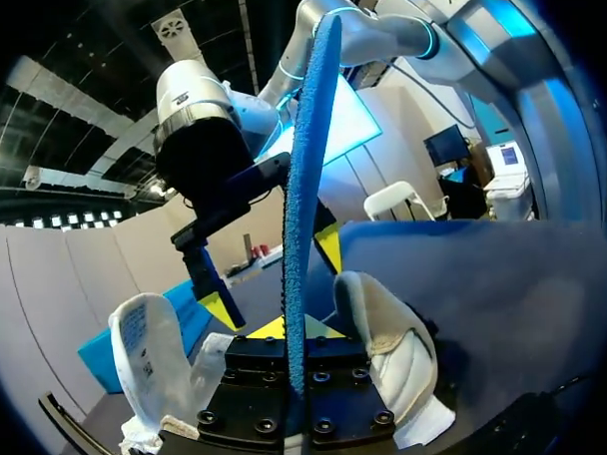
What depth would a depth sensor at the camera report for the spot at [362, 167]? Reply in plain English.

I'd estimate 2.12 m.

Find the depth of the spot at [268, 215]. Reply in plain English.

The depth is 2.29 m.

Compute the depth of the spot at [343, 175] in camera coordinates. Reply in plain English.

I'd say 2.13 m.

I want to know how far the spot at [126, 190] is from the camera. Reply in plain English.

The spot at [126, 190] sits about 4.43 m away.

